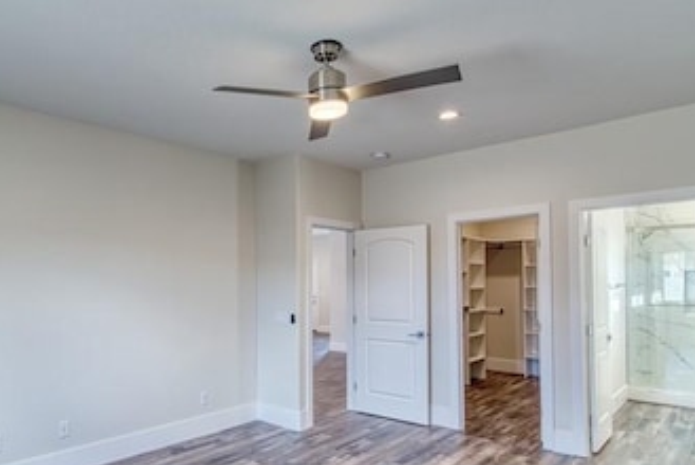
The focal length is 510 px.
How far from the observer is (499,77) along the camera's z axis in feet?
11.8

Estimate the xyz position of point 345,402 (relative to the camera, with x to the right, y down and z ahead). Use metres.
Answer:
(-0.09, 2.10, 6.19)

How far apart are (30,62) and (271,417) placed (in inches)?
153

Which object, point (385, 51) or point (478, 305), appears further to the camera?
point (478, 305)

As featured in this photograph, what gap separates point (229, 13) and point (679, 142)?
3.63 metres

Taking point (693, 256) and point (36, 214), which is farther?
point (693, 256)

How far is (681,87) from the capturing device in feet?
13.5

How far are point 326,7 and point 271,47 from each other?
45 centimetres

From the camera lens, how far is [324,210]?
551 cm

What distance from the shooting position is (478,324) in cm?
801

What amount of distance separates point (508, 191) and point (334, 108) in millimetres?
2776

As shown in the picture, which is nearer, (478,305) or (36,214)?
(36,214)

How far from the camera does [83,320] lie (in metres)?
3.69

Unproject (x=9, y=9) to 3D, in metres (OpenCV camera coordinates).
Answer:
(-1.61, -1.06, 2.22)

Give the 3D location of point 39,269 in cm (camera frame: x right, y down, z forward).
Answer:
(-233, 27, 342)

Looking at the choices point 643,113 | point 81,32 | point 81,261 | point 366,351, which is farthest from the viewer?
point 366,351

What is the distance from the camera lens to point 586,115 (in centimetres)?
458

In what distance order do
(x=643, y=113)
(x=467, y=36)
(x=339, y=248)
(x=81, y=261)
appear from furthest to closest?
(x=339, y=248)
(x=643, y=113)
(x=81, y=261)
(x=467, y=36)

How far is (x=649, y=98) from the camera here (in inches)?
169

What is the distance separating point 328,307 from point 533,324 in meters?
5.02

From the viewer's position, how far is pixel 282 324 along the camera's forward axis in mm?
5116

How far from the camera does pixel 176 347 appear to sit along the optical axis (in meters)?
4.44

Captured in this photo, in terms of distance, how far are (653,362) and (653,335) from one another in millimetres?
331
